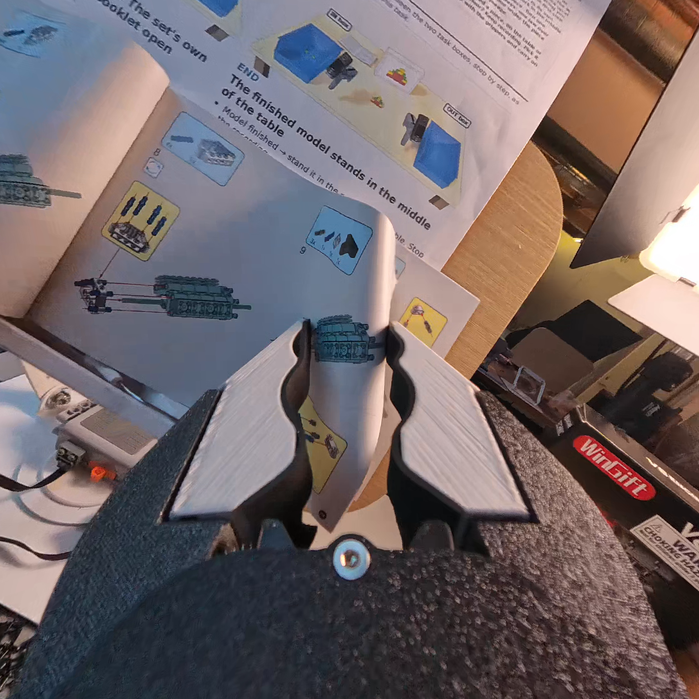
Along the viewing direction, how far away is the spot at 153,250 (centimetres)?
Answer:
14.6
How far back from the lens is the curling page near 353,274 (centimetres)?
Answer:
14.6
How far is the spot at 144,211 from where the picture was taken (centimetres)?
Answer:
14.5
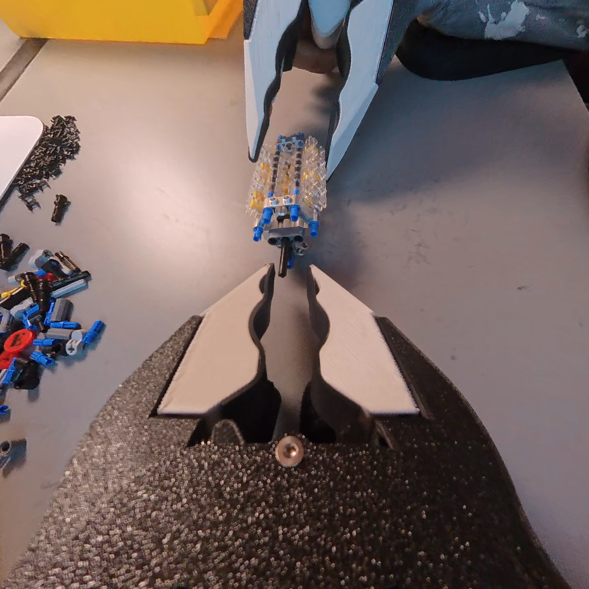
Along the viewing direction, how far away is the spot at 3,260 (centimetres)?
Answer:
18.5
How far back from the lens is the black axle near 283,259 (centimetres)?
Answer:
14.9
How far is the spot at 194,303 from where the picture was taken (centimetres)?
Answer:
17.0
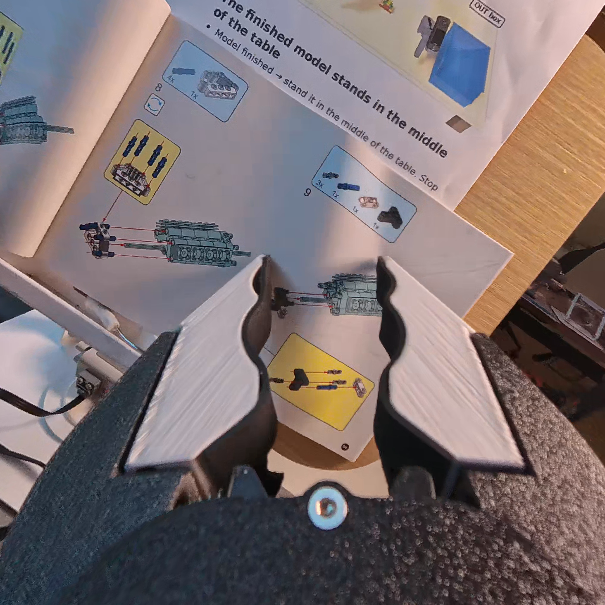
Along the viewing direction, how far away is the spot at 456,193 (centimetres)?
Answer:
14.0
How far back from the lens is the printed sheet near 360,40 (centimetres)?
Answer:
13.6
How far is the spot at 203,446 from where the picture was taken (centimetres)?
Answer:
6.6
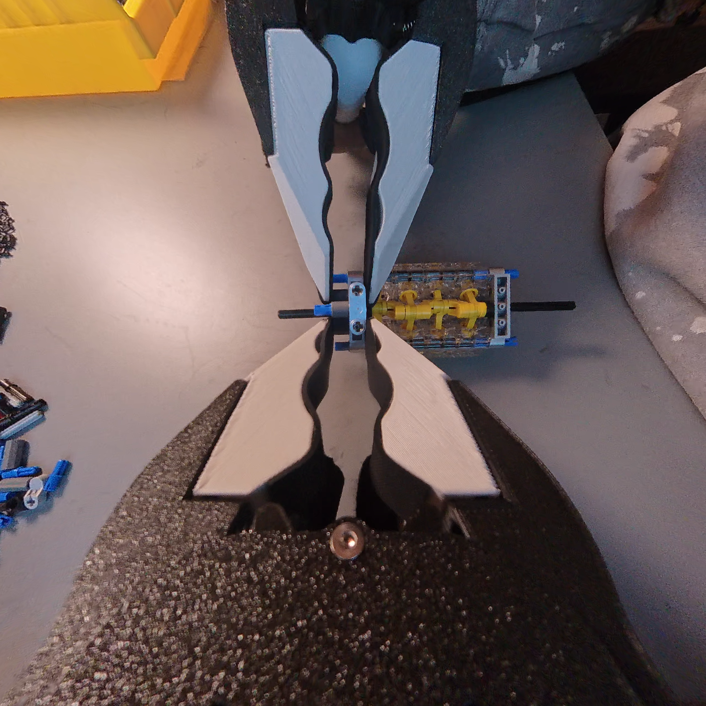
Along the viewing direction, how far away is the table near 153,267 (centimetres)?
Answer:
21.2
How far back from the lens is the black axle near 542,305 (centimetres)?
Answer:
15.4
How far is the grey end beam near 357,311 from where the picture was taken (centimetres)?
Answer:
13.5
